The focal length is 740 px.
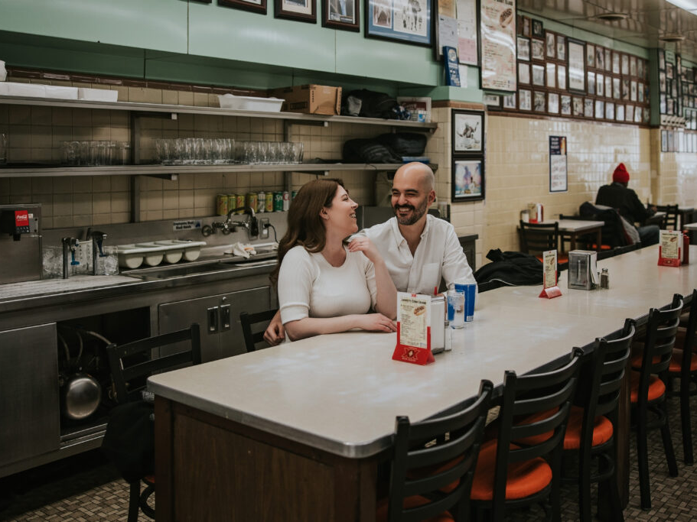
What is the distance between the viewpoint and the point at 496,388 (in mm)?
2455

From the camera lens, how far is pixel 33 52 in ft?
14.9

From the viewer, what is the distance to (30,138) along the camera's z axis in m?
4.54

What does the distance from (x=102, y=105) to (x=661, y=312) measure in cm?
324

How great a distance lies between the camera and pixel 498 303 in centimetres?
397

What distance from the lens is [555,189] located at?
32.5ft

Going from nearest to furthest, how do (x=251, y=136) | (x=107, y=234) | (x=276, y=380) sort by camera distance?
(x=276, y=380) < (x=107, y=234) < (x=251, y=136)

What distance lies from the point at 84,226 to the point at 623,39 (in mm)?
9499

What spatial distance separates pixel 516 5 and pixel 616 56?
3.61 m

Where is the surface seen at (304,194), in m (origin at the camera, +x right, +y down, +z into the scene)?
(-0.20, -0.31, 3.40)

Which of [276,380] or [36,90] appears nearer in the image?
[276,380]

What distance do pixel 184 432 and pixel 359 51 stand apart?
4343 mm

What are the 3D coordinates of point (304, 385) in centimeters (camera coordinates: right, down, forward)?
(-15, 42, 250)

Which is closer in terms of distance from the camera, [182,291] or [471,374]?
[471,374]

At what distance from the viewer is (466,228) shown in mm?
7298

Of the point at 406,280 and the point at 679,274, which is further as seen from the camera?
the point at 679,274

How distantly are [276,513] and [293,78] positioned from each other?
14.9ft

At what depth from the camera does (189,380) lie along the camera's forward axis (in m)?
2.57

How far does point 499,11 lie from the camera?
7.75 meters

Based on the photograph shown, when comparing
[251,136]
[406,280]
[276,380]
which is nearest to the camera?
[276,380]

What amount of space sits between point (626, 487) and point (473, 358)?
4.28 ft

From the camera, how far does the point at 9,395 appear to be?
3.74 metres

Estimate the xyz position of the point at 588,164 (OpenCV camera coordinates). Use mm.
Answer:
(3524, -1414, 10782)
